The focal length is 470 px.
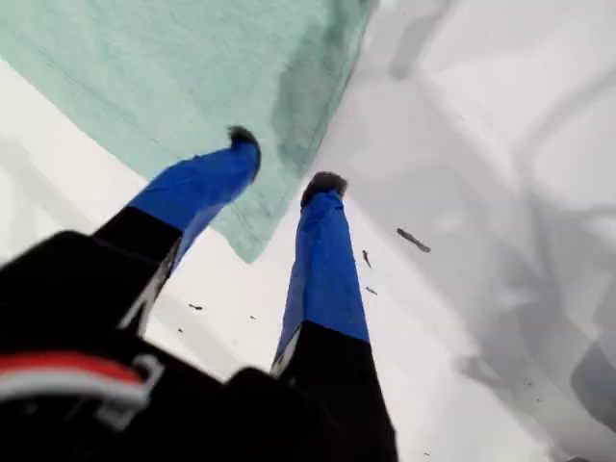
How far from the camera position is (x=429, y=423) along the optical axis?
22.2cm

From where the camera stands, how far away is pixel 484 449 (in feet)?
0.703
